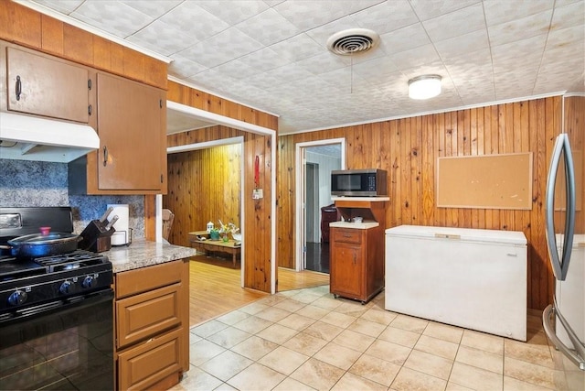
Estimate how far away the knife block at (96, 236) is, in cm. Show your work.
Edges: (80, 234), (112, 234)
True size ≈ 20.8 cm
Size in pixels = 112 - 80 = 32 px
Focal length ≈ 310 px
Depth = focal length * true size / size in pixels = 310 * 20.8 / 32 = 201.5 cm
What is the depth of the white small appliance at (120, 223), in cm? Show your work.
Edges: (117, 203), (120, 245)
True size ≈ 29.6 cm
Size in pixels = sqrt((120 - 117)^2 + (245 - 203)^2) = 42 px
Depth = focal length * true size / size in pixels = 310 * 29.6 / 42 = 218.5 cm
